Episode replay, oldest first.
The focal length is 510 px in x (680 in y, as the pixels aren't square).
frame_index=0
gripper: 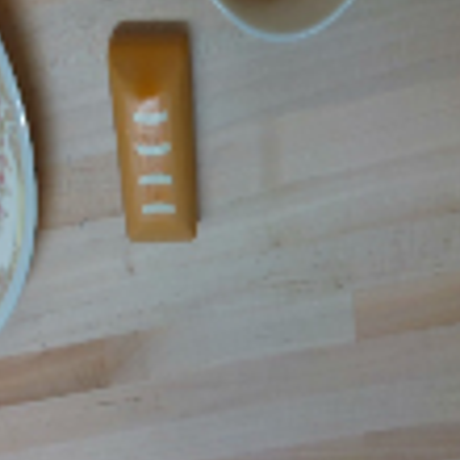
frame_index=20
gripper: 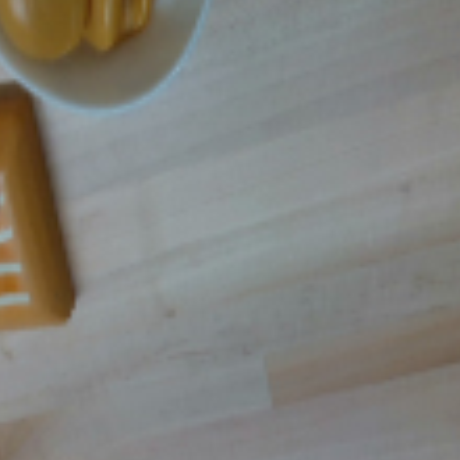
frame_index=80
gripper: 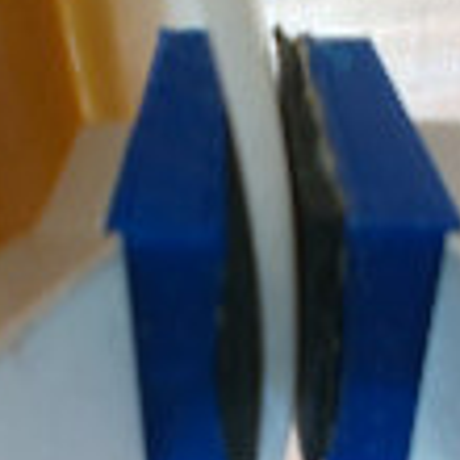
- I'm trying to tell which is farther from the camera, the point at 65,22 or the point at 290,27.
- the point at 290,27
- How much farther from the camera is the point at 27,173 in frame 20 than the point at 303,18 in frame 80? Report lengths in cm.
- 8.5 centimetres
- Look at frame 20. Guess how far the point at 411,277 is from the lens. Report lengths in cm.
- 30.8 centimetres
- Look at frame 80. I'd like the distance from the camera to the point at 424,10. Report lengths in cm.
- 18.5 centimetres
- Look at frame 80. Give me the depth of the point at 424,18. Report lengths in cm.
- 18.6 centimetres
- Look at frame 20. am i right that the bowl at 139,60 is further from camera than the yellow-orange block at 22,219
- no
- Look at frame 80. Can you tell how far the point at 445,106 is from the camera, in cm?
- 19.8 centimetres
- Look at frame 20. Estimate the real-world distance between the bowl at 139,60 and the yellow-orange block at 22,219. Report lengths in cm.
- 9.9 centimetres
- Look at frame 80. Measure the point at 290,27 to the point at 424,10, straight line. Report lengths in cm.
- 4.8 centimetres
